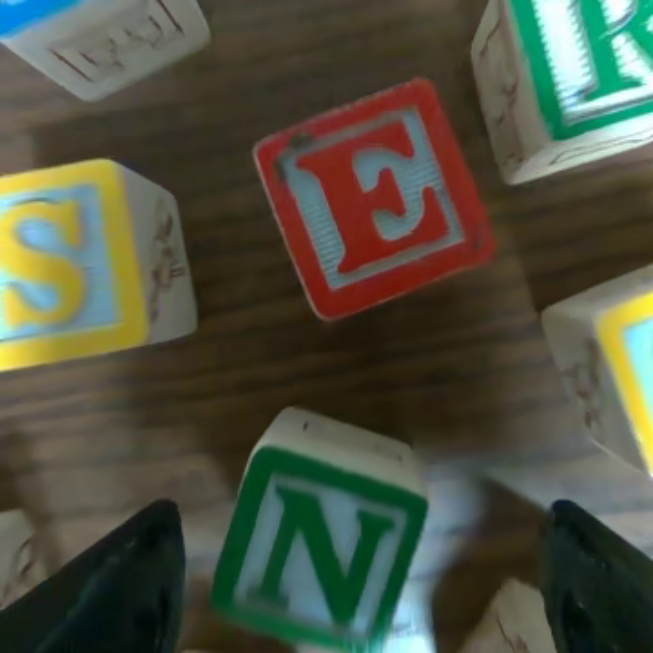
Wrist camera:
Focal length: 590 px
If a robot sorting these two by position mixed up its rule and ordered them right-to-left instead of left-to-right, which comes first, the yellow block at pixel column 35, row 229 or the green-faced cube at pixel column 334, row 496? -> the green-faced cube
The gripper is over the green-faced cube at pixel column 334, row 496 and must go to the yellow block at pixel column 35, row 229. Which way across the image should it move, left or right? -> left
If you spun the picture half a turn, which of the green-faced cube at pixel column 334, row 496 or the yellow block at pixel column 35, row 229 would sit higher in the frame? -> the green-faced cube
